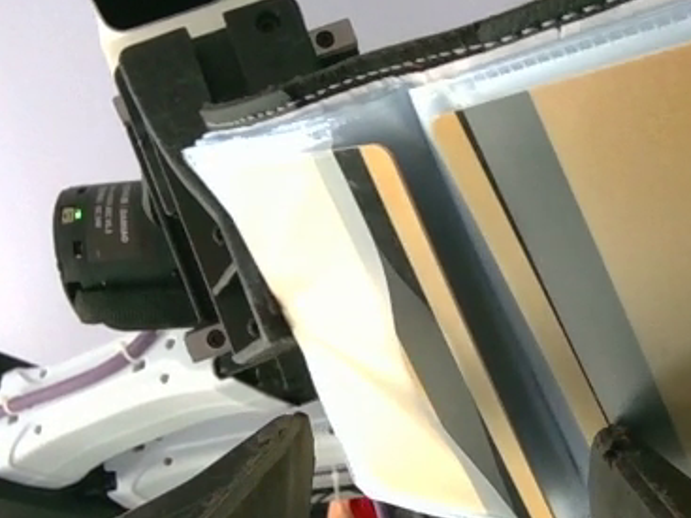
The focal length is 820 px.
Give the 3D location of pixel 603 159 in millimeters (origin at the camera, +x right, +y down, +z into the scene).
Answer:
(35, -13, 107)

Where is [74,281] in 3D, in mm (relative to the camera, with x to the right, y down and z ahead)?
(-105, 10, 340)

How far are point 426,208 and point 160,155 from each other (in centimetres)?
14.2

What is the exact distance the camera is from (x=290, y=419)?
0.142m

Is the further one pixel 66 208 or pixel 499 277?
pixel 66 208

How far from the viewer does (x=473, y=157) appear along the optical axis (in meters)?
0.122

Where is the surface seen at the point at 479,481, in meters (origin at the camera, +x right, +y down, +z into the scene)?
(0.026, 0.042, 0.151)

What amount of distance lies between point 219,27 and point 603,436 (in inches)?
7.97

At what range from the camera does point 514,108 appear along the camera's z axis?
113 mm

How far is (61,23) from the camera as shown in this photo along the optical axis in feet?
2.413

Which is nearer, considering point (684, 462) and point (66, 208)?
point (684, 462)

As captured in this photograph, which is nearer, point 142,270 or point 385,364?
point 385,364

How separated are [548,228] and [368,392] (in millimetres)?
61

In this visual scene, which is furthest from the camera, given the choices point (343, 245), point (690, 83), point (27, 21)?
point (27, 21)

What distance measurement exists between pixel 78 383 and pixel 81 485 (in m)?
0.091

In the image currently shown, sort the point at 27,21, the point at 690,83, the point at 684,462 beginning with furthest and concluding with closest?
the point at 27,21
the point at 684,462
the point at 690,83

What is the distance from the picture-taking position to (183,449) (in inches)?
20.30

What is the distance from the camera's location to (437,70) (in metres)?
0.120

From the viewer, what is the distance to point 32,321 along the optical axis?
2.663 feet

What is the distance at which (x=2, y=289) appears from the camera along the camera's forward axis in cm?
80.5

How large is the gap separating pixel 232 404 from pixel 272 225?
0.293m

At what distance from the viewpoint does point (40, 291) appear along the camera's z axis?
2.632 ft
